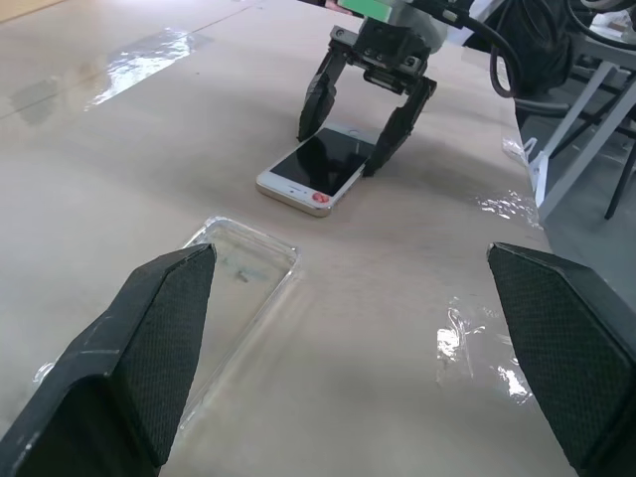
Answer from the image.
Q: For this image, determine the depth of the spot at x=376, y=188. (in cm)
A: That's 28.3 centimetres.
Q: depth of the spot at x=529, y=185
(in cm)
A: Maybe 32.8 centimetres.
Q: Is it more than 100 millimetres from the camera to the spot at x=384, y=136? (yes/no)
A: yes
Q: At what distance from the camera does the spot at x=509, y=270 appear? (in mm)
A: Around 91 millimetres.
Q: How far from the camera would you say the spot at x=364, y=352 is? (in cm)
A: 18.6 centimetres.
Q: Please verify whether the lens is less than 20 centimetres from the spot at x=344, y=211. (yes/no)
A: no
